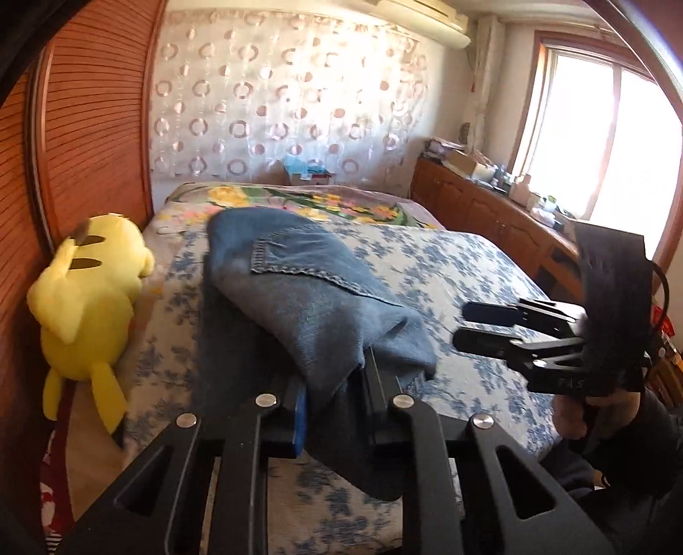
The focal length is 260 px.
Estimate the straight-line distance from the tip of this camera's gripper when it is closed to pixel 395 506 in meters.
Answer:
0.130

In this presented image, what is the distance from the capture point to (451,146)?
1757mm

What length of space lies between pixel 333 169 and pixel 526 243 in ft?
4.874

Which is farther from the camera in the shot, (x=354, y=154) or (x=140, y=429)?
(x=354, y=154)

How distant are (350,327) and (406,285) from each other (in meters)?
0.261

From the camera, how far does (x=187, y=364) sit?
0.202 meters

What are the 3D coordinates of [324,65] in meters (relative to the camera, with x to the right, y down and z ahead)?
(-0.071, -1.575, 1.382)

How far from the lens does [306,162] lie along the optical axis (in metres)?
1.843

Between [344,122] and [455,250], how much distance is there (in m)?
1.700

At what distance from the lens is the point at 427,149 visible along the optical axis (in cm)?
194.1

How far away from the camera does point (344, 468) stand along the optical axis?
0.086 m

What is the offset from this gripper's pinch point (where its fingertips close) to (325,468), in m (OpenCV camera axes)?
(-0.007, 0.097, 0.029)

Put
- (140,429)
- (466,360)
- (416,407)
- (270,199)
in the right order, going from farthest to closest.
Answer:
(270,199)
(466,360)
(140,429)
(416,407)

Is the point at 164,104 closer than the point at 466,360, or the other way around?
the point at 466,360

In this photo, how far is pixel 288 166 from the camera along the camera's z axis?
1786mm

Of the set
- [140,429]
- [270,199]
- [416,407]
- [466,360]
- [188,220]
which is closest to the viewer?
[416,407]

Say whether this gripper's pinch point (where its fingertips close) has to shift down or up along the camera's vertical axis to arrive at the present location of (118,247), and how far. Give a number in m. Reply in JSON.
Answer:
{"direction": "up", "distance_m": 0.120}

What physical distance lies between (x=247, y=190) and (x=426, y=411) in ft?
4.296

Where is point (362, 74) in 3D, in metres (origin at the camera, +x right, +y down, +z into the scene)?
(0.207, -1.568, 1.470)

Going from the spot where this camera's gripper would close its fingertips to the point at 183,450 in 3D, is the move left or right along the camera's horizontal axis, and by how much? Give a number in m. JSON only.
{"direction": "left", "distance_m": 0.040}

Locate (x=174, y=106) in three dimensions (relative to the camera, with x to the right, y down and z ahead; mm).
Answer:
(-1127, -1281, 1270)

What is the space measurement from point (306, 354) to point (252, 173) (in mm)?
2002

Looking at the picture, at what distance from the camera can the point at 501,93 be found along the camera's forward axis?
1.393 metres

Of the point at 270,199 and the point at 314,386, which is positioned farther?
the point at 270,199

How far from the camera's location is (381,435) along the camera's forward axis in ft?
0.215

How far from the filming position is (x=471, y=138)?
5.601ft

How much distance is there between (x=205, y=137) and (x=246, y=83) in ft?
1.611
